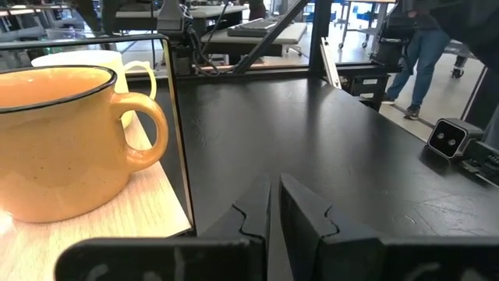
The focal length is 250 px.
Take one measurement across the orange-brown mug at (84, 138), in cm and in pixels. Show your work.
True size ≈ 12.8 cm
Endpoints: (84, 66), (84, 212)
Size in the image = 212 − 66 = 146 px
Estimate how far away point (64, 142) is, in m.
0.171
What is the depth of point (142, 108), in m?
0.209
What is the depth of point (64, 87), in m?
0.218
